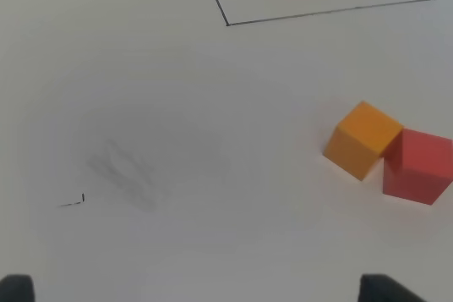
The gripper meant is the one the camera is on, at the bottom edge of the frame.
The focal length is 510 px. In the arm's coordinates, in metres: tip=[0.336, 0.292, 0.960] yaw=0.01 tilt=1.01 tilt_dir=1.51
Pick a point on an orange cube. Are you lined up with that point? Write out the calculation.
Orange cube: pixel (363, 140)
Spot straight below the gripper: below the picture
Gap right in the picture ≈ 0.149 m
Gap up in the picture ≈ 0.187 m
Picture right, in the arm's axes = (cos(yaw), sin(yaw)) = (cos(0.01), sin(0.01)) = (1.000, 0.010)
Picture up, in the arm's axes = (-sin(yaw), cos(yaw)) = (-0.010, 1.000)
Move = gap right · picture right + gap up · picture up = 0.149 · (1.000, 0.010) + 0.187 · (-0.010, 1.000) = (0.147, 0.188) m
Target = tip + move = (0.336, 0.292) + (0.147, 0.188) = (0.483, 0.480) m
Distance to move = √(0.147² + 0.188²) = 0.239 m
Lined up (within 0.02 m)? 0.239 ≥ 0.02, so no
